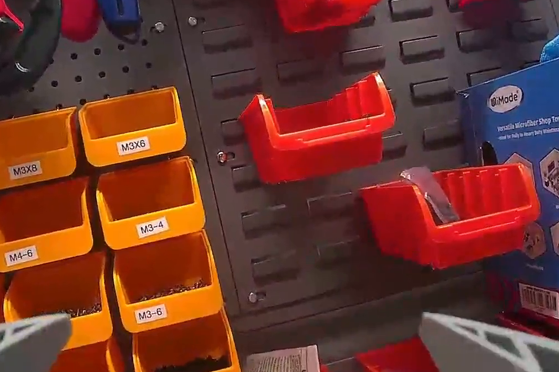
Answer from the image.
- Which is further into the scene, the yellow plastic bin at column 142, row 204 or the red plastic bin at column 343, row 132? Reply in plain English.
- The yellow plastic bin lies farther out.
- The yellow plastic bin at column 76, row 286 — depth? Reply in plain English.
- The depth is 49.0 cm.
